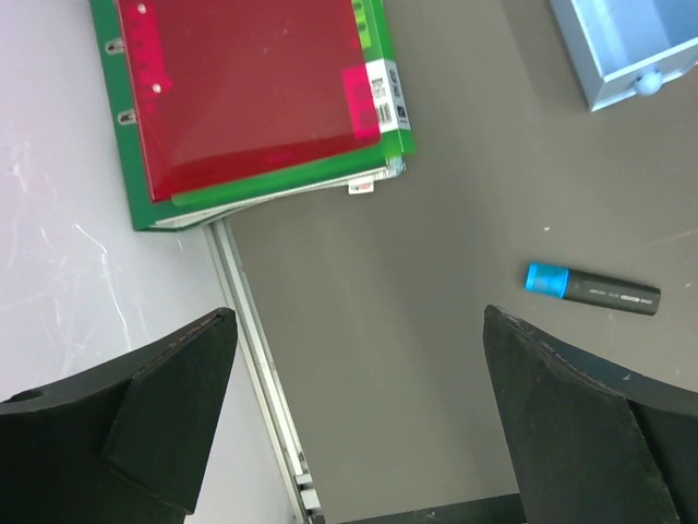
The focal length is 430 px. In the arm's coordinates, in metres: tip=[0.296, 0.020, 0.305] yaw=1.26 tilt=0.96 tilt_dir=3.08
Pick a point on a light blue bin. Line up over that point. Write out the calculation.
Light blue bin: pixel (628, 46)
Where the gripper would land: (458, 294)
Offset right in the picture ≈ 0.148 m
Offset up in the picture ≈ 0.212 m
Picture right, in the arm's axes = (cos(yaw), sin(yaw)) = (cos(1.26), sin(1.26)) = (0.306, 0.952)
Picture up, in the arm's axes = (-sin(yaw), cos(yaw)) = (-0.952, 0.306)
Move = offset right · picture right + offset up · picture up = 0.148 · (0.306, 0.952) + 0.212 · (-0.952, 0.306) = (-0.157, 0.206) m
Target = tip + move = (0.296, 0.020) + (-0.157, 0.206) = (0.139, 0.226) m
Length of the move = √((-0.157)² + 0.206²) = 0.259 m
Lined up already (within 0.02 m)? 0.259 ≥ 0.02, so no
